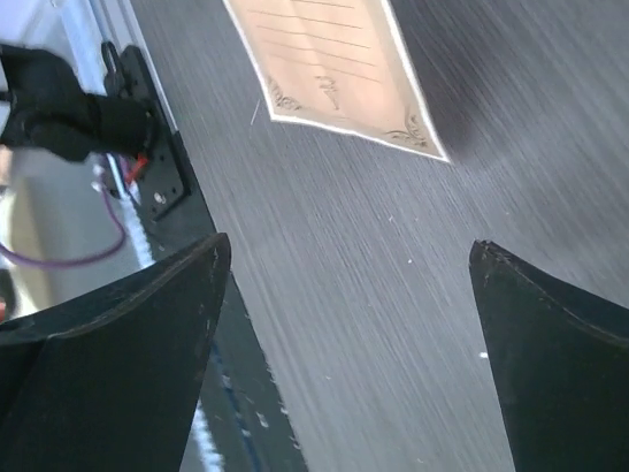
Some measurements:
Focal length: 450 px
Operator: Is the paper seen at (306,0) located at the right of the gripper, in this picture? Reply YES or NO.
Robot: NO
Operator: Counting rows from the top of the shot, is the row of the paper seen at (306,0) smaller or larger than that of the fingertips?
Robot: smaller
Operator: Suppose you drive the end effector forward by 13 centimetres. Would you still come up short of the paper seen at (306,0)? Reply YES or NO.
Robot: YES
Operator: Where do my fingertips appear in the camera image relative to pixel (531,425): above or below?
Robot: above
